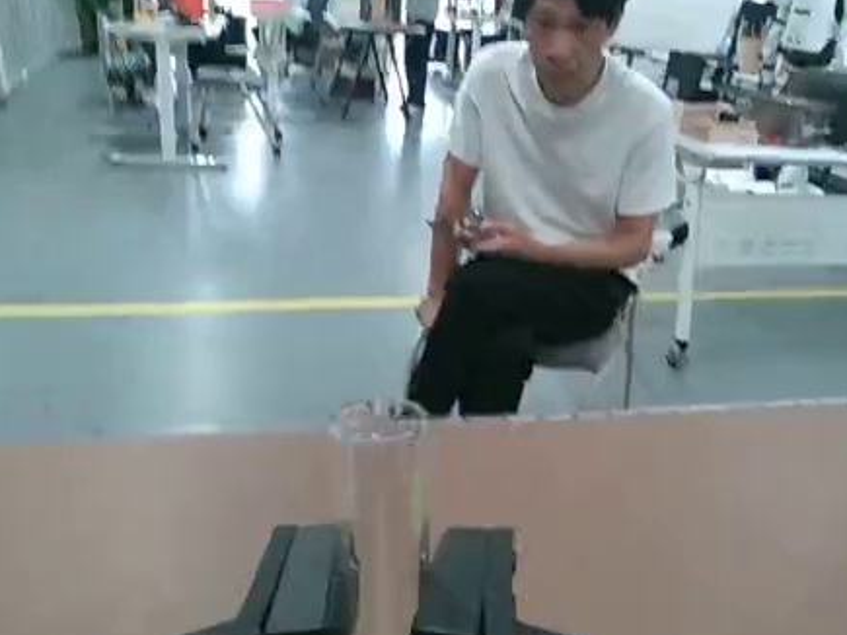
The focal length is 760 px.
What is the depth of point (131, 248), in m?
3.109
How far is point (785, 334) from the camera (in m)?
2.882
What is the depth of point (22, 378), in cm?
217.8
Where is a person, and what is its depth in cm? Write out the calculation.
Pixel: (552, 205)
Edges: (447, 159), (673, 201)
Size in pixels = sqrt((673 - 447)^2 + (201 - 159)^2) = 230 px
Real size: about 46.2 cm
Distance from the camera = focal length * real size / size in pixels = 760 * 46.2 / 230 = 152.7 cm
